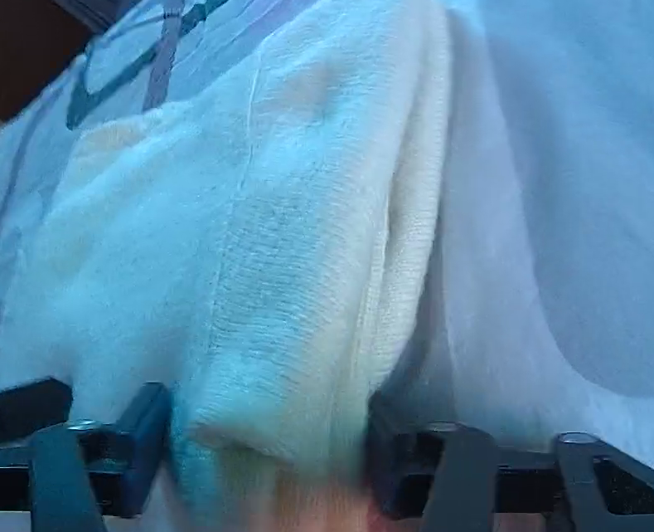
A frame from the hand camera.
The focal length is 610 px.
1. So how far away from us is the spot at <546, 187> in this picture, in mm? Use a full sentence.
Along the camera's viewing axis, the spot at <546, 187> is 149 mm out.
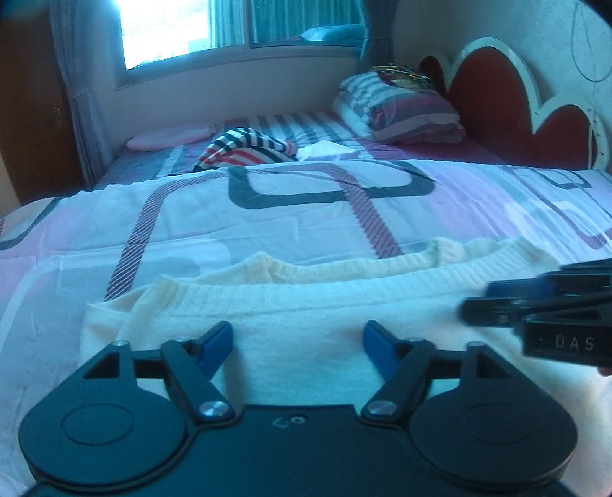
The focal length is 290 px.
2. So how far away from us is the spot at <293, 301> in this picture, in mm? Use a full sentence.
Along the camera's viewing axis, the spot at <293, 301> is 190 mm out.
